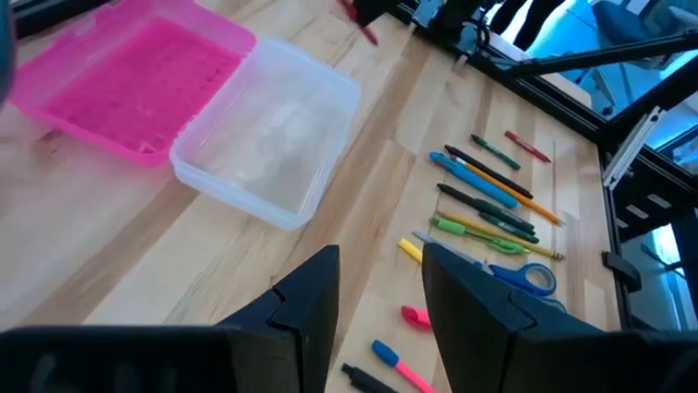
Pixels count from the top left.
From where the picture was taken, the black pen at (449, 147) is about 48.6 centimeters away.
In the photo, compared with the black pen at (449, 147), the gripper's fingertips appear lower.
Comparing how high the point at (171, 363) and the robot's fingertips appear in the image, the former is lower.
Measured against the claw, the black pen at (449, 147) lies right.
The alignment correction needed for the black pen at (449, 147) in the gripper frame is 12.4 centimeters right and 4.3 centimeters down.
